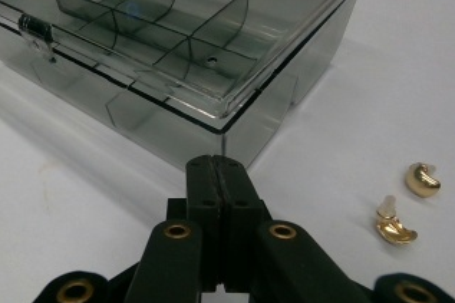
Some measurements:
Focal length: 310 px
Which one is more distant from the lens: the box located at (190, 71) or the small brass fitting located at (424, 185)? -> Probably the box.
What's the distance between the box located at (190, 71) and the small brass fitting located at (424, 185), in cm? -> Estimated: 12.3 cm.
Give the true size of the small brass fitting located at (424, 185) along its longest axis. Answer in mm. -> Roughly 13 mm at its longest.
